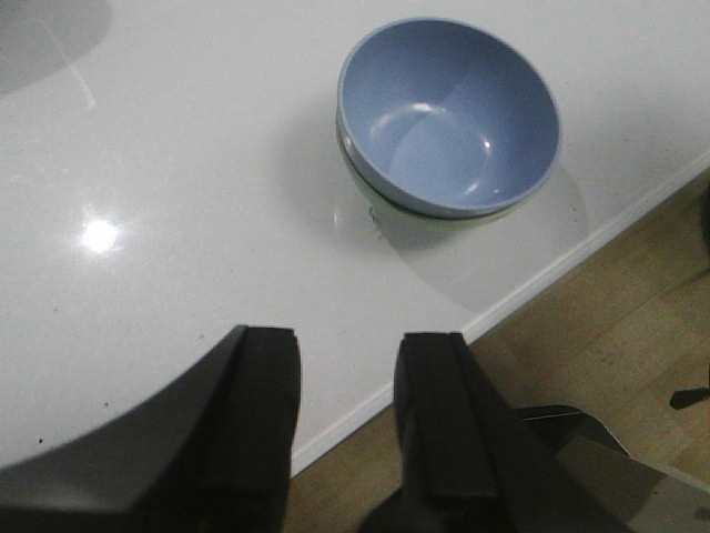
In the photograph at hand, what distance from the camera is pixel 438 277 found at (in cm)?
34.9

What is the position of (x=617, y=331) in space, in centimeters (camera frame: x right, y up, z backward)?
(55.9, -19.2, -117.3)

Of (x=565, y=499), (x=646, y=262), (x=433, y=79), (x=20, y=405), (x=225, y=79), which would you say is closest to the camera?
(x=565, y=499)

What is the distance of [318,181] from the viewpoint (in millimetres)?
372

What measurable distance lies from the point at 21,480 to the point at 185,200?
1.023 ft

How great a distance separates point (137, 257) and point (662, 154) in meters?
0.37

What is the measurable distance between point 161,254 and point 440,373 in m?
0.28

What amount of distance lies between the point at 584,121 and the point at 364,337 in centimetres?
22.8

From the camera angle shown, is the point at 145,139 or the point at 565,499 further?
the point at 145,139

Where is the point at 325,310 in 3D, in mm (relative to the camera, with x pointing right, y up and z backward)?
(-19, -42, -337)

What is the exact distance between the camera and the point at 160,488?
2.52 inches

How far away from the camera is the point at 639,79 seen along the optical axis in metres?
0.42

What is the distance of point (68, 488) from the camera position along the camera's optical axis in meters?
0.06

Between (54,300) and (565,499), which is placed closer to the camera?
(565,499)

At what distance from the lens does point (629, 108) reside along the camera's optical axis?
407 mm

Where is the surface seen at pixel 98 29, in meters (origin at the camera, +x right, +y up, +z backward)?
(-0.194, 0.160, -0.413)

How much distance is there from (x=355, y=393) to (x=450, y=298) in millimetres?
84

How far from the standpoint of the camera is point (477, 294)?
0.34 metres

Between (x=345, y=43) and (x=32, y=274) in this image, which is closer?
(x=32, y=274)

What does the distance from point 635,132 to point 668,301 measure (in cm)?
96.2

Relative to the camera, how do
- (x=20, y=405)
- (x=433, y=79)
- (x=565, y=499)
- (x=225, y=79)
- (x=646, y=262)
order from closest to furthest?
(x=565, y=499) → (x=20, y=405) → (x=433, y=79) → (x=225, y=79) → (x=646, y=262)

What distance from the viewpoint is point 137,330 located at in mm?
328

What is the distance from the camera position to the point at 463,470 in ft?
0.25
